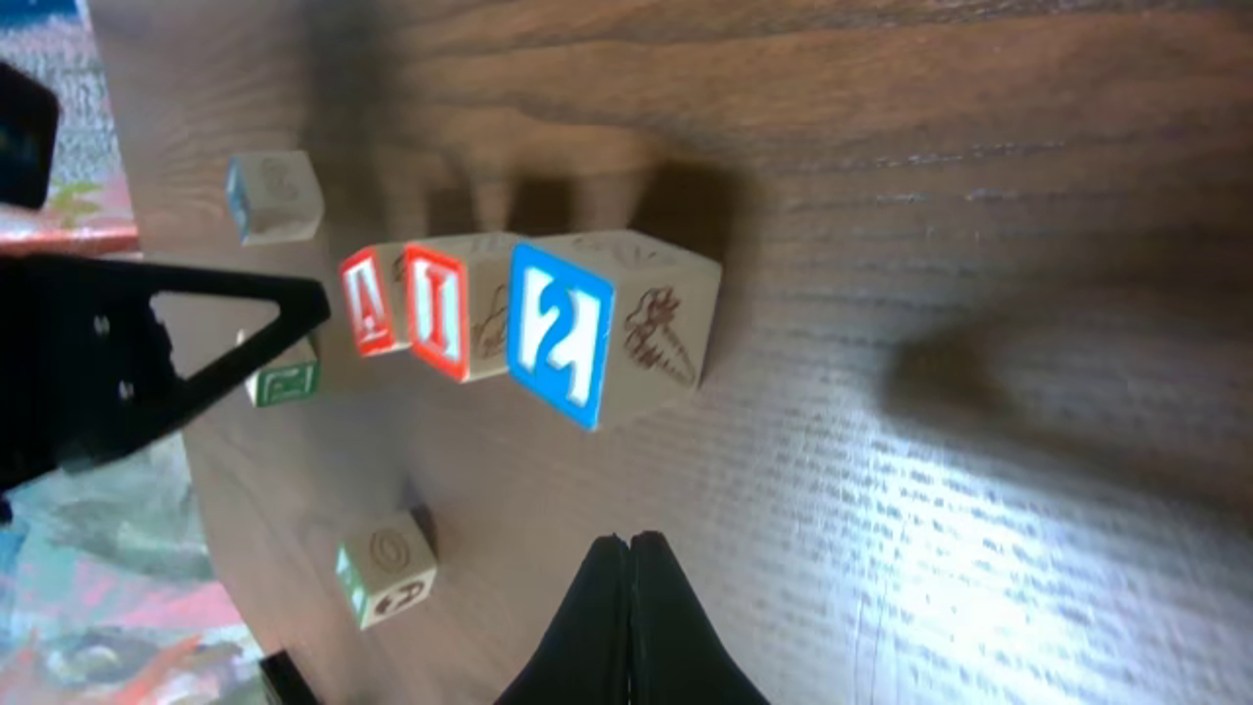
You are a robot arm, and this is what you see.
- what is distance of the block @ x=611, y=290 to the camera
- The camera is 10.7cm from the block @ x=611, y=290.
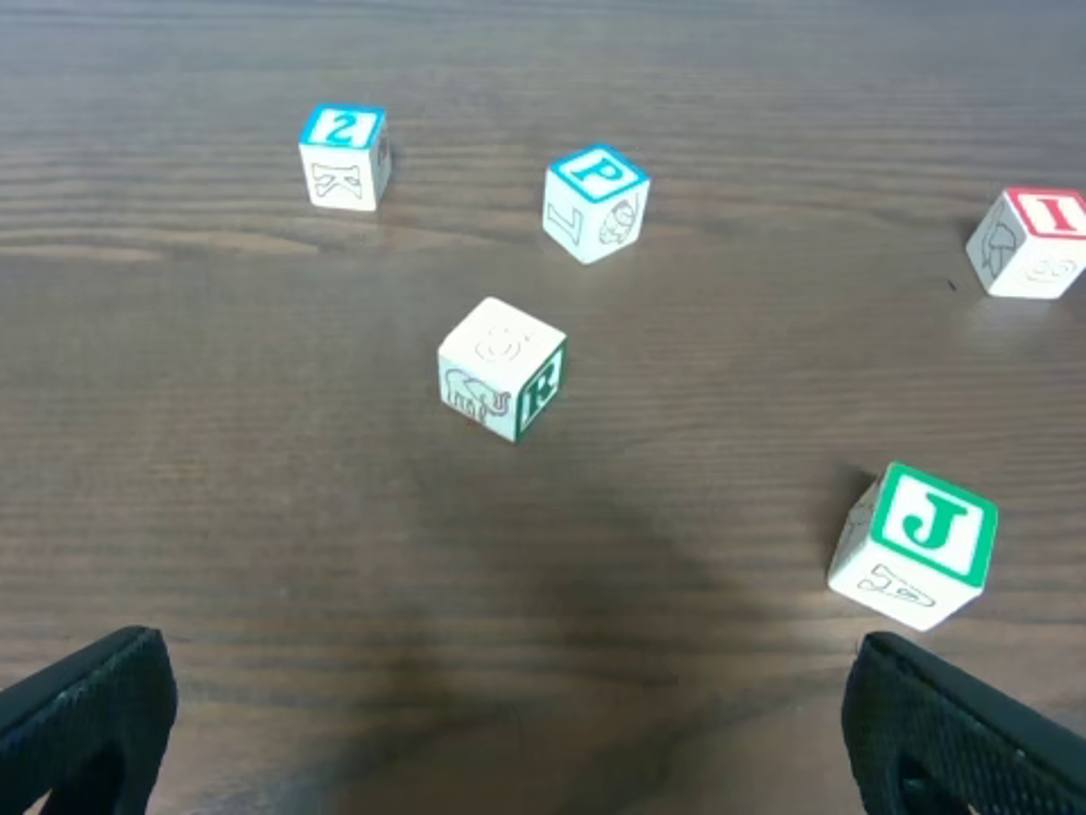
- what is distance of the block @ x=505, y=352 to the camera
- The camera is 22.8cm from the block @ x=505, y=352.
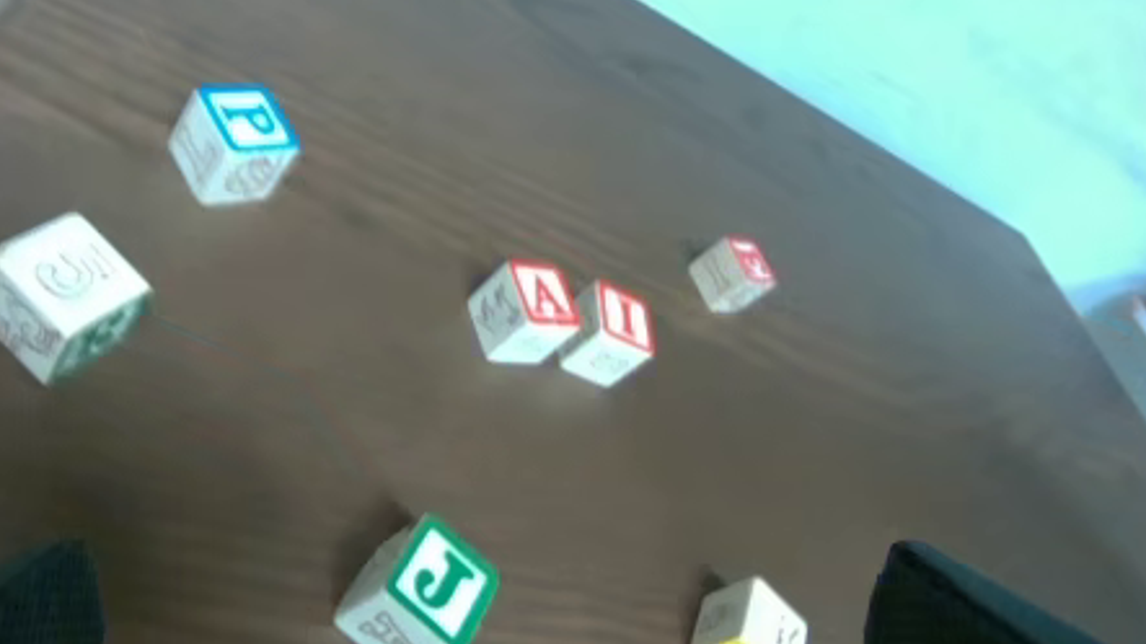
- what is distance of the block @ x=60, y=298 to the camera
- The camera is 21.8cm from the block @ x=60, y=298.
